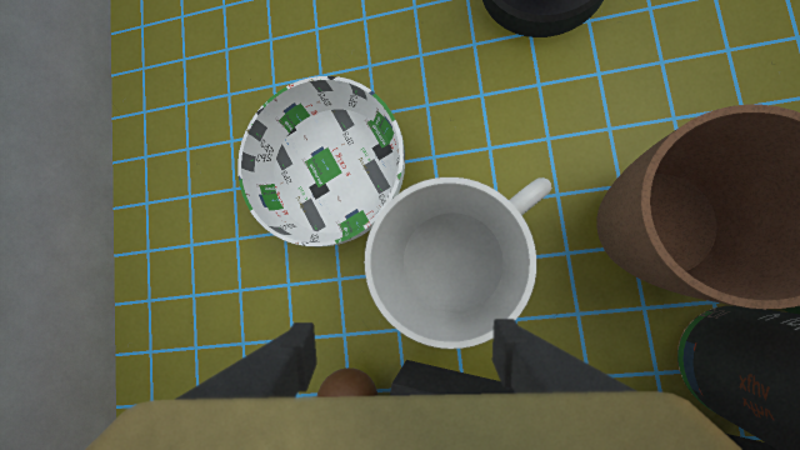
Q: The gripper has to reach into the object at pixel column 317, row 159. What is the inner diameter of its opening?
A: approximately 0.11 m
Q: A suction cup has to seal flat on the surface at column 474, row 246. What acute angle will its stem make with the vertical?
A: approximately 0 degrees
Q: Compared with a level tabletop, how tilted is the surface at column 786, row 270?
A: approximately 87 degrees
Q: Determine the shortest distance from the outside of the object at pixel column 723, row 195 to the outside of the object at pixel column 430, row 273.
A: approximately 0.03 m
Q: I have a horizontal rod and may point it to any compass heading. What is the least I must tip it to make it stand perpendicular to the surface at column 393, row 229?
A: approximately 3 degrees
